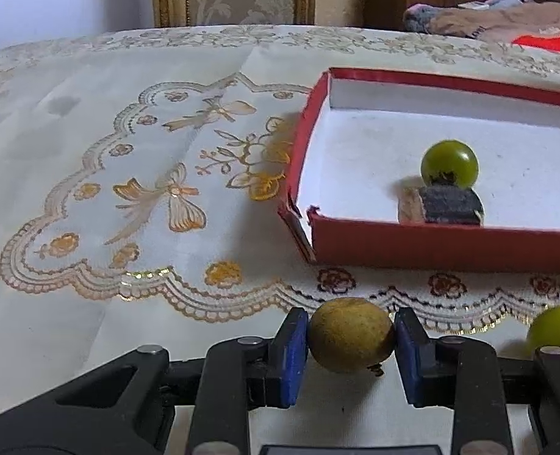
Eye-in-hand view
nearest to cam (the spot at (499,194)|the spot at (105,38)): spot at (499,194)
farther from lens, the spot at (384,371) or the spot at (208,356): spot at (384,371)
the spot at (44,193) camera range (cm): 28
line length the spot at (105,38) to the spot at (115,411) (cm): 65
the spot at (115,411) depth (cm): 7
